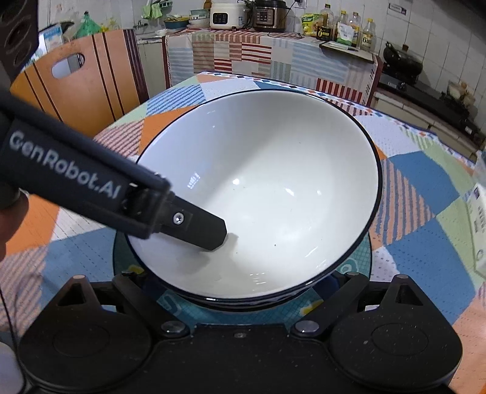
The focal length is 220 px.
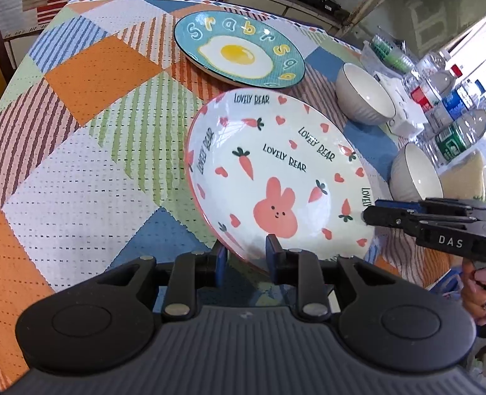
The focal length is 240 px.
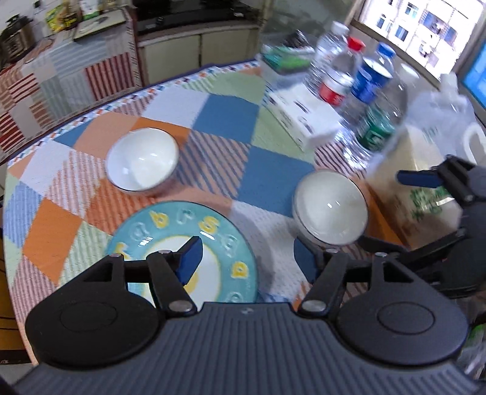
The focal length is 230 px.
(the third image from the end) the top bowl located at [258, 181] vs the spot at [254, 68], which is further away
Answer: The spot at [254, 68].
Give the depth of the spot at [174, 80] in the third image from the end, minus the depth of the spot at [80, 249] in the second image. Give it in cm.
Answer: 123.0 cm.
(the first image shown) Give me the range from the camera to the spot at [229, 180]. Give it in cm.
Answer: 13.9 cm.
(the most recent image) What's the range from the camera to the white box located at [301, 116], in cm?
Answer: 39.9 cm.
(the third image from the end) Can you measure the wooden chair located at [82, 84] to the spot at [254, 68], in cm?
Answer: 97.3 cm.
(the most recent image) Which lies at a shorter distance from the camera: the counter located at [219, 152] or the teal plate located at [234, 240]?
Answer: The teal plate.
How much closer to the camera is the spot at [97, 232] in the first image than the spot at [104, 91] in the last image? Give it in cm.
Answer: 75.9 cm.
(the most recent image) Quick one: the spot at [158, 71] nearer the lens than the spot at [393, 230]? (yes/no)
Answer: No.
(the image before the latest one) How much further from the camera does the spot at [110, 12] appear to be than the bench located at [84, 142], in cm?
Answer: 7.8 cm.
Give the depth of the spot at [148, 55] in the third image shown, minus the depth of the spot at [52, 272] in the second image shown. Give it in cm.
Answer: 83.1 cm.
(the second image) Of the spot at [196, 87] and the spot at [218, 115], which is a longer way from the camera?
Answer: The spot at [196, 87].
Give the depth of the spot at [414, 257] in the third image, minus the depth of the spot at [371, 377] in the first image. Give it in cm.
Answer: 9.1 cm.
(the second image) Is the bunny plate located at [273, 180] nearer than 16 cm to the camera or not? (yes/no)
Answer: No.
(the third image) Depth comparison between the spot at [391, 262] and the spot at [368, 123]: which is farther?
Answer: The spot at [368, 123].
